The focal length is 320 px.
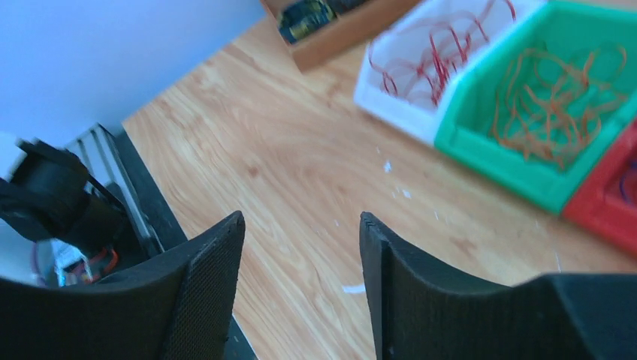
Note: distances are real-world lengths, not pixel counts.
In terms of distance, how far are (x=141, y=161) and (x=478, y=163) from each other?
1.662 ft

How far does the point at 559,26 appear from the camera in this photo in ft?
1.034

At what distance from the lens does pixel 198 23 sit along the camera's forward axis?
65.3 centimetres

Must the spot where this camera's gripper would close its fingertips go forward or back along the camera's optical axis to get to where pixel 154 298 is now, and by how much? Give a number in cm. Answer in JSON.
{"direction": "back", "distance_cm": 8.4}

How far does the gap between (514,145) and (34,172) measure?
0.483 m

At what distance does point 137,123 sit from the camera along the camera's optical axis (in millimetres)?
599

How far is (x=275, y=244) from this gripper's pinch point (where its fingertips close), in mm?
212

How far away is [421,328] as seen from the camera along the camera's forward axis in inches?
2.52

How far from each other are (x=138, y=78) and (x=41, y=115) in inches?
6.92

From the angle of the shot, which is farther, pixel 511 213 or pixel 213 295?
pixel 511 213

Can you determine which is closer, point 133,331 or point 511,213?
point 133,331

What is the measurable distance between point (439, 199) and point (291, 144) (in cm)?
20.4

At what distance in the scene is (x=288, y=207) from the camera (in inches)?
14.73

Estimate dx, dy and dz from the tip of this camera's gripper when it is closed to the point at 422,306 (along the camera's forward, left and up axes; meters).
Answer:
(-0.085, -0.027, -0.006)

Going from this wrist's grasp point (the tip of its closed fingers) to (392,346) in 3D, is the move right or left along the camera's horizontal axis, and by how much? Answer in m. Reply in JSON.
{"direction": "right", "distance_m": 0.027}

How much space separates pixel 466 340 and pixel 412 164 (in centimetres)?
31.5

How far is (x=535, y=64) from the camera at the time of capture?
1.100 ft

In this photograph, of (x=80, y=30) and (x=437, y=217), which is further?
(x=80, y=30)

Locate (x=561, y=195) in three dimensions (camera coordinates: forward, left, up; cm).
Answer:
(24.7, -19.0, -1.3)

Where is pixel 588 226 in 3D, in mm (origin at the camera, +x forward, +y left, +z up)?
(238, -203, -36)

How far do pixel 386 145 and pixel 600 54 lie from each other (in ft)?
0.711

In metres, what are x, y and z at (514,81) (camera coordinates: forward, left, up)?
(0.328, -0.203, 0.099)

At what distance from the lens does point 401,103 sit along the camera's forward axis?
34.8 centimetres

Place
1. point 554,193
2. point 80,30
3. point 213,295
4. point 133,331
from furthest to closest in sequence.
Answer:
point 80,30, point 554,193, point 213,295, point 133,331

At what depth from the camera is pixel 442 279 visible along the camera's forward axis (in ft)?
0.237

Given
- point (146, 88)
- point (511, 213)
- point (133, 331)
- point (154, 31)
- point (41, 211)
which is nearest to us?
point (133, 331)

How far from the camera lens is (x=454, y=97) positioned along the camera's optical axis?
0.299m
